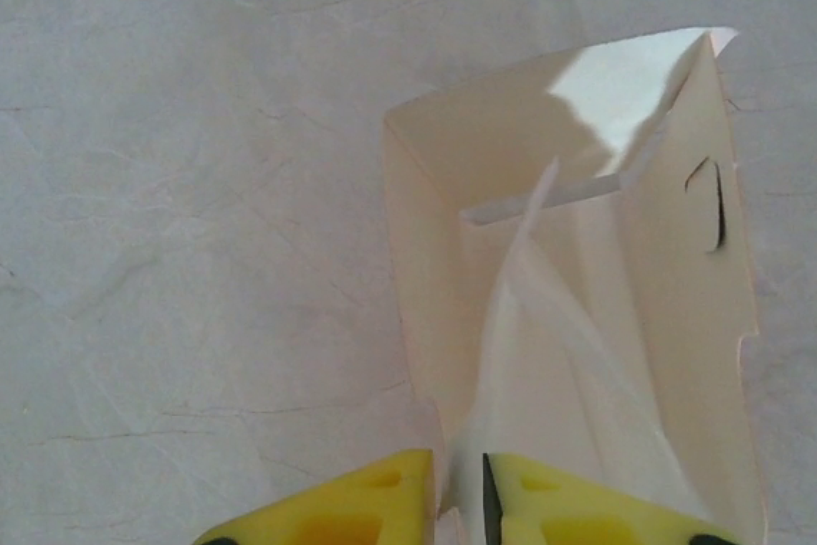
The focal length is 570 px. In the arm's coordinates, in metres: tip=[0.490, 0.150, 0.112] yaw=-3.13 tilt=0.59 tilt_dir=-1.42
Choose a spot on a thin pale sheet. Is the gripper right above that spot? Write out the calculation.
Thin pale sheet: pixel (538, 337)
Going straight down, the gripper lands at: (486, 410)
Offset right in the picture ≈ 0.017 m
Offset up in the picture ≈ 0.023 m
Picture right, in the arm's axes = (cos(yaw), sin(yaw)) = (cos(-3.13), sin(-3.13)) = (-1.000, -0.012)
Picture up, in the arm's axes = (-sin(yaw), cos(yaw)) = (0.012, -1.000)
Move = offset right × picture right + offset up × picture up = 0.017 × (-1.000, -0.012) + 0.023 × (0.012, -1.000) = (-0.017, -0.023) m
Target = tip + move = (0.490, 0.150) + (-0.017, -0.023) = (0.473, 0.127) m
Length of the move = √((-0.017)² + (-0.023)²) = 0.029 m
Lined up (within 0.02 m)? 0.029 ≥ 0.02, so no
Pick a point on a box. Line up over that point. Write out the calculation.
Box: pixel (688, 337)
Going straight down, the gripper lands at: (486, 410)
Offset right in the picture ≈ 0.060 m
Offset up in the picture ≈ 0.021 m
Picture right, in the arm's axes = (cos(yaw), sin(yaw)) = (cos(-3.13), sin(-3.13)) = (-1.000, -0.012)
Picture up, in the arm's axes = (-sin(yaw), cos(yaw)) = (0.012, -1.000)
Move = offset right × picture right + offset up × picture up = 0.060 × (-1.000, -0.012) + 0.021 × (0.012, -1.000) = (-0.060, -0.022) m
Target = tip + move = (0.490, 0.150) + (-0.060, -0.022) = (0.430, 0.128) m
Length of the move = √((-0.060)² + (-0.022)²) = 0.064 m
Lined up before the move (within 0.02 m)? 0.064 ≥ 0.02, so no
